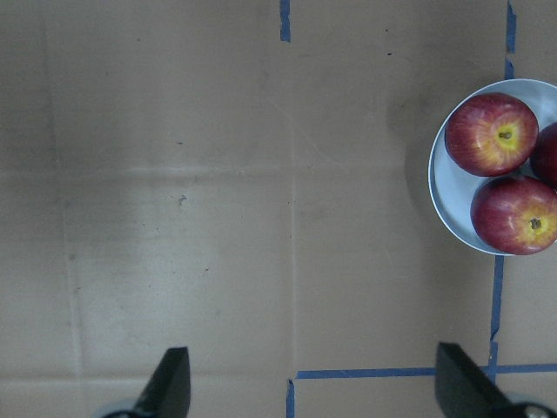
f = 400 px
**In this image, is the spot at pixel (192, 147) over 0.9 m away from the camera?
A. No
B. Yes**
A

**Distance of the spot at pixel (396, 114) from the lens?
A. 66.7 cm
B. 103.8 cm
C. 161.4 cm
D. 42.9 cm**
D

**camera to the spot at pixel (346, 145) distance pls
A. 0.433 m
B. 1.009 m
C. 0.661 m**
A

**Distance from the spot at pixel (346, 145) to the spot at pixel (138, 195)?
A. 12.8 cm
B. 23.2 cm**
B

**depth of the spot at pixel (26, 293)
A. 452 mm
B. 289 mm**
A

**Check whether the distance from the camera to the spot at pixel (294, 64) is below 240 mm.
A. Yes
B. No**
B

